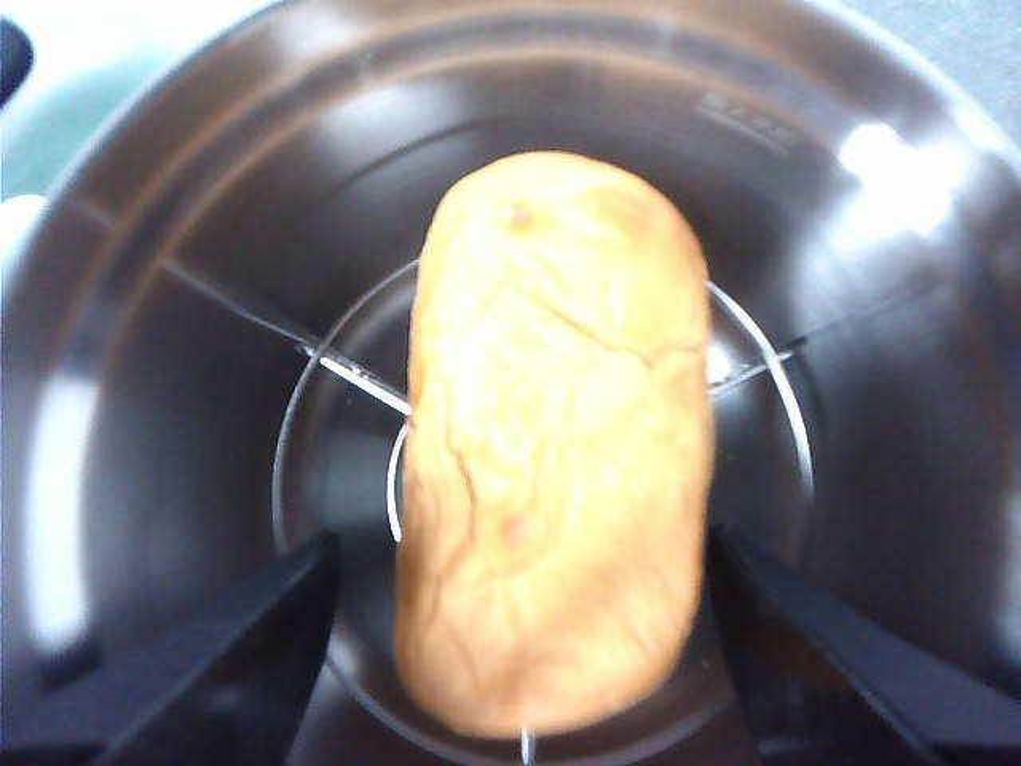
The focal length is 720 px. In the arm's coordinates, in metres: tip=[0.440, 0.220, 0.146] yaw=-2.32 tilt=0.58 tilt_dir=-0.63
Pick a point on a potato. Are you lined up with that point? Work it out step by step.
Potato: at (551, 439)
Spot straight below the gripper: (529, 553)
Offset right in the image ≈ 0.004 m
Offset up in the image ≈ 0.016 m
Image right, in the arm's axes = (cos(yaw), sin(yaw)) = (cos(-2.32), sin(-2.32)) = (-0.681, -0.732)
Image up, in the arm's axes = (-sin(yaw), cos(yaw)) = (0.732, -0.681)
Move = offset right · image right + offset up · image up = 0.004 · (-0.681, -0.732) + 0.016 · (0.732, -0.681) = (0.009, -0.014) m
New position = tip + move = (0.440, 0.220) + (0.009, -0.014) = (0.449, 0.206) m
Length of the move = √(0.009² + (-0.014)²) = 0.017 m
Lined up (within 0.02 m)? 0.017 < 0.02, so yes
